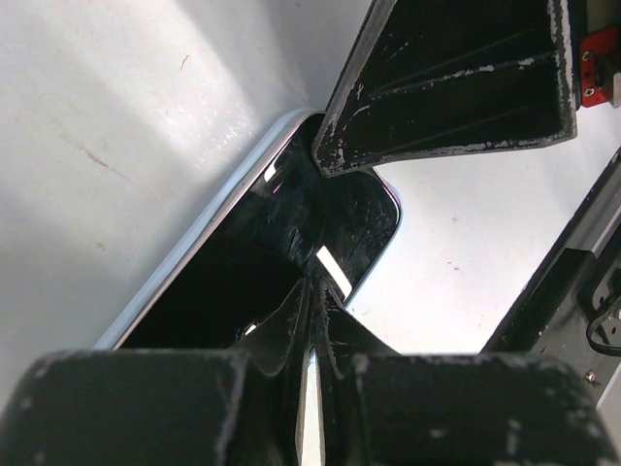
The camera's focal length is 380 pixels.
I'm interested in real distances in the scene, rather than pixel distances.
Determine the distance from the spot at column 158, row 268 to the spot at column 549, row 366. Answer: 5.1 in.
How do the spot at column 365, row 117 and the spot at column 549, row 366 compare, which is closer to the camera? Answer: The spot at column 549, row 366.
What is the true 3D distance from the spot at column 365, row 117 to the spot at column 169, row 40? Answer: 2.8 in.
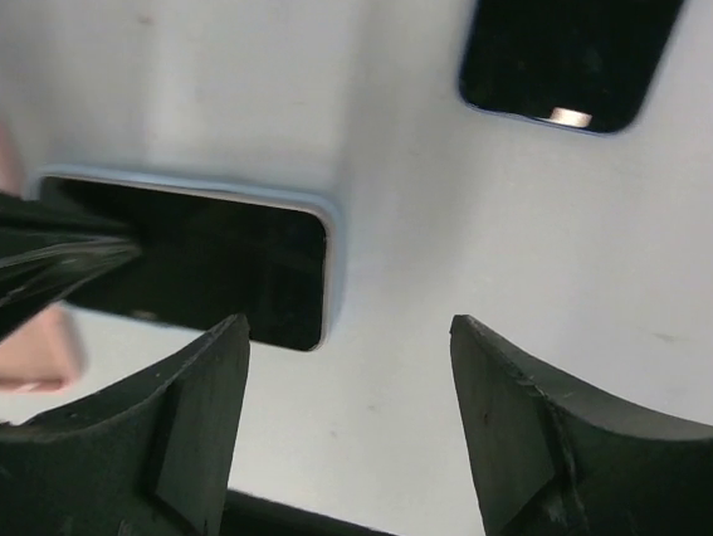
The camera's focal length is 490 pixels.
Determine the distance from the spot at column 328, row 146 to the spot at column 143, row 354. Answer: 6.1 in.
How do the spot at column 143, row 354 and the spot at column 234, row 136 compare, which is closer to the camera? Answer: The spot at column 234, row 136.
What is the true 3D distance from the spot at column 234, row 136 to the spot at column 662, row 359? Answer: 8.6 in.
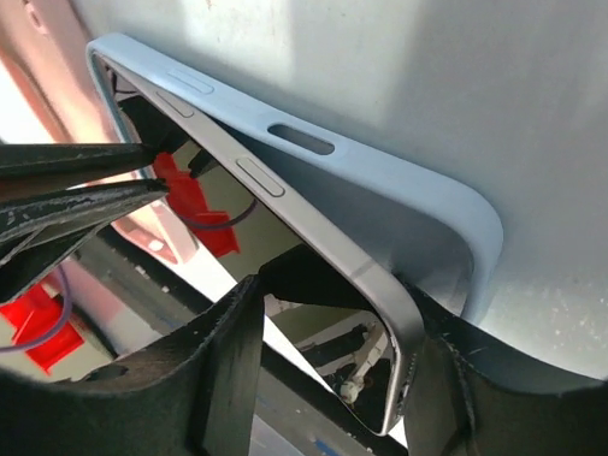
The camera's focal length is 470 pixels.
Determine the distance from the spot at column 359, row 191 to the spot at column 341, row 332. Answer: 1.9 in.
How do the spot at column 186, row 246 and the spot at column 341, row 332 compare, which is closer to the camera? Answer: The spot at column 341, row 332.
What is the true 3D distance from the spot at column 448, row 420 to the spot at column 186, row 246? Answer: 7.5 in.
